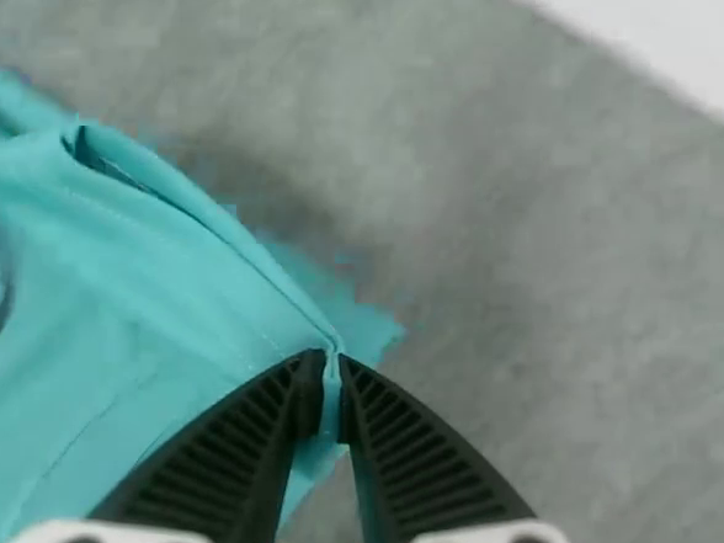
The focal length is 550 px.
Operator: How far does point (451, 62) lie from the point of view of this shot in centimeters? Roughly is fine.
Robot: 24 centimetres
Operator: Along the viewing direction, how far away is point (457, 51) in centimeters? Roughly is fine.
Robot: 24 centimetres
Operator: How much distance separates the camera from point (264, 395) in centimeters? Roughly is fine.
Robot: 11 centimetres
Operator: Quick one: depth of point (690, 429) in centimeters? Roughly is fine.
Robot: 27 centimetres
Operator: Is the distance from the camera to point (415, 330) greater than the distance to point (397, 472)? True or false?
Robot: True
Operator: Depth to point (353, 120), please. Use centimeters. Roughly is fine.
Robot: 22 centimetres
